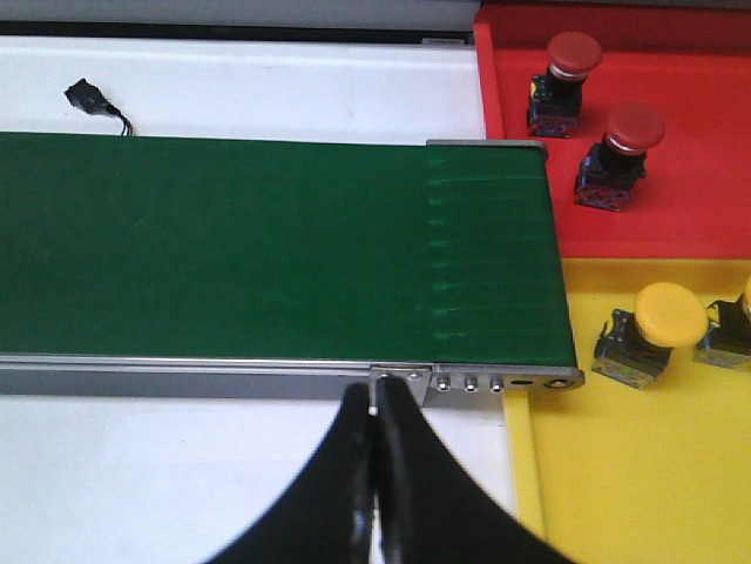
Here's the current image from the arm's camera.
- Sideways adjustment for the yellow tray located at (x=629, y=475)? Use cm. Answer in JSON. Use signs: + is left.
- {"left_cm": -14.7}
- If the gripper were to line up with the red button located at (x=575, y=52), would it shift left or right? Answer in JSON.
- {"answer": "right"}
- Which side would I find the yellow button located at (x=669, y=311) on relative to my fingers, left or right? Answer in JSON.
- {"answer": "right"}
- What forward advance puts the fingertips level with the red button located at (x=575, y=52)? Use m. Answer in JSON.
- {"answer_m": 0.327}
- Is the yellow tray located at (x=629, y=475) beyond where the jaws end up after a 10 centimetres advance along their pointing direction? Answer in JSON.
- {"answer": true}
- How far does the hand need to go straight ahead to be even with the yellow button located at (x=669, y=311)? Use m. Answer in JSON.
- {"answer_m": 0.175}
